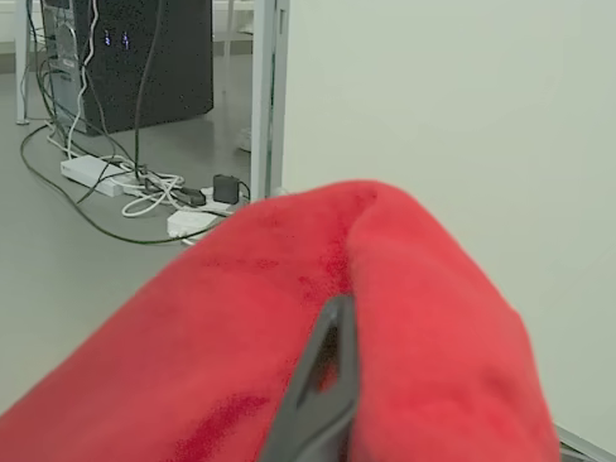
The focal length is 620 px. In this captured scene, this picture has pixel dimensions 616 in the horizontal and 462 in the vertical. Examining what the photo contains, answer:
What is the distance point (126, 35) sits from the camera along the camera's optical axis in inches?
78.23

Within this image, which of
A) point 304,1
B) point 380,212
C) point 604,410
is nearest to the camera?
point 380,212

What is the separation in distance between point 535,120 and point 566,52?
77 mm

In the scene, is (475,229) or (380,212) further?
(475,229)

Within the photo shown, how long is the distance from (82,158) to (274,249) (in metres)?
1.801

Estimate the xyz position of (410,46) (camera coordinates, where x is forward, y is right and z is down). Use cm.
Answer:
(76.9, 12.5, -22.6)

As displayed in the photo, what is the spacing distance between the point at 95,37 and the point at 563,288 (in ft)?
5.332

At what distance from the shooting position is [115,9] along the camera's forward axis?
193.1 centimetres

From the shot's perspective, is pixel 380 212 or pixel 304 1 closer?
pixel 380 212

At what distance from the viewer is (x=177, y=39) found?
7.153 feet

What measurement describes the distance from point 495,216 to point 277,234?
0.671m

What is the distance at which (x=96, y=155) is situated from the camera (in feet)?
5.966

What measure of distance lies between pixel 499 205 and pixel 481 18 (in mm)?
213

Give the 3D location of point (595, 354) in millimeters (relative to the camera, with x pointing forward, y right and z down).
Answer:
(687, 336, 145)

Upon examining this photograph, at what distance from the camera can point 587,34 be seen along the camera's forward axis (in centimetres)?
61.4

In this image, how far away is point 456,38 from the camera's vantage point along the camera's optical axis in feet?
2.371

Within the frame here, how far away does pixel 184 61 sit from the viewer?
2.240 metres

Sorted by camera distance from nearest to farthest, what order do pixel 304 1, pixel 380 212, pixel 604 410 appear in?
pixel 380 212
pixel 604 410
pixel 304 1

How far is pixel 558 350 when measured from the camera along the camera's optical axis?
720mm

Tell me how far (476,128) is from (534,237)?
14.8cm

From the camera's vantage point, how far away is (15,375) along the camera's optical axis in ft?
3.057

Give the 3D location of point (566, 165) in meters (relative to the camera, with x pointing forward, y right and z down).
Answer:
(0.662, 0.282, -0.072)
